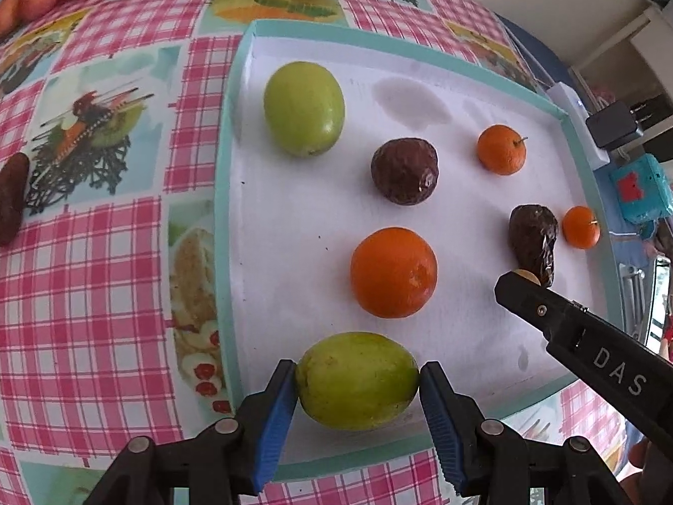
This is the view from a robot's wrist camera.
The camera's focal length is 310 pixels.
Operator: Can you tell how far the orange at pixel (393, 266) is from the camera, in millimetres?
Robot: 120 millimetres
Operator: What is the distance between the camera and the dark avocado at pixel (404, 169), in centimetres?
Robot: 13.5 centimetres
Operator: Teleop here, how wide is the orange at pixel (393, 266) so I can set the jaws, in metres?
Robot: 0.036 metres
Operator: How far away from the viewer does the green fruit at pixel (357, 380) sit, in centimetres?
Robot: 10.1 centimetres
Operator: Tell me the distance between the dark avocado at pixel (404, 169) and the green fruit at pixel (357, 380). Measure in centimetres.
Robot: 9.5 centimetres
